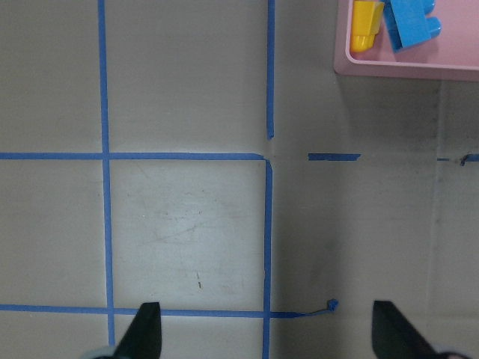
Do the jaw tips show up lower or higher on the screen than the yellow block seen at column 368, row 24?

lower

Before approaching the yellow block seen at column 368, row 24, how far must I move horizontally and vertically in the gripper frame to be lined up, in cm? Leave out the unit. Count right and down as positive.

14.1, -21.8

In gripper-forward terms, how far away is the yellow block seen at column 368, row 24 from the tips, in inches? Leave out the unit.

11.0

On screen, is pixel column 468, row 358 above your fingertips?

no

